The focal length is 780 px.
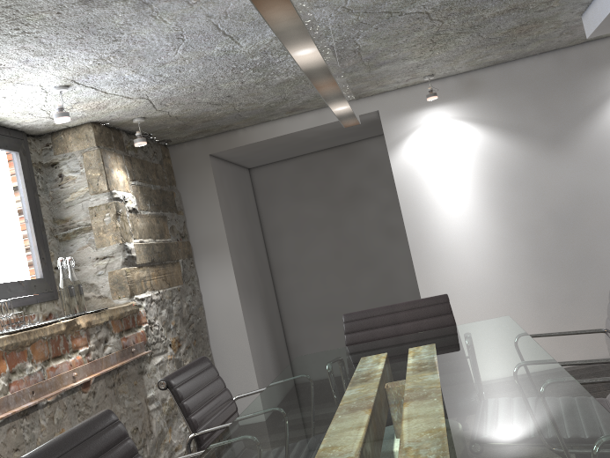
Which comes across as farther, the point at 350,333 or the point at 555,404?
the point at 350,333

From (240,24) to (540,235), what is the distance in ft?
9.85

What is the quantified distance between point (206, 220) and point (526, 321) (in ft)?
7.86

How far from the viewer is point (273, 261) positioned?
7109 mm

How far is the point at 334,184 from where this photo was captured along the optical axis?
703cm

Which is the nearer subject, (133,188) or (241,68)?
(241,68)

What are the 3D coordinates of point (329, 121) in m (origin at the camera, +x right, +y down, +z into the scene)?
(0.18, -0.78, 5.66)

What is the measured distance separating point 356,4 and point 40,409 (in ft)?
7.14

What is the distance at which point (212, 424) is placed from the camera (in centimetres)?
265

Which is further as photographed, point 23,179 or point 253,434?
point 23,179

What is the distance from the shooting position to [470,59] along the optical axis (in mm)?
5123

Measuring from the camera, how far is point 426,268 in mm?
5560

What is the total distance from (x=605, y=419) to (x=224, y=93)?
3411mm

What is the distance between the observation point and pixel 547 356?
2216 mm

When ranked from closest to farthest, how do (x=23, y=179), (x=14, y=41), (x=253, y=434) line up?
(x=253, y=434) < (x=14, y=41) < (x=23, y=179)

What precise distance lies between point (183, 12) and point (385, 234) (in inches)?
166

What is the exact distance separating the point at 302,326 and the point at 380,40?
11.5ft

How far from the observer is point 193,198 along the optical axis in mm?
5811

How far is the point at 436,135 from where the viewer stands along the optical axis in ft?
18.2

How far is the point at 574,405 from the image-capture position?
1633 millimetres

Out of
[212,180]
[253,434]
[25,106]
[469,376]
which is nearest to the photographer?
[253,434]

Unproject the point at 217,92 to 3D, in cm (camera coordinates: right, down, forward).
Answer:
(-50, -79, 445)

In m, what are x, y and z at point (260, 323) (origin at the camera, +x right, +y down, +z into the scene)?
(-0.36, 0.75, 6.24)
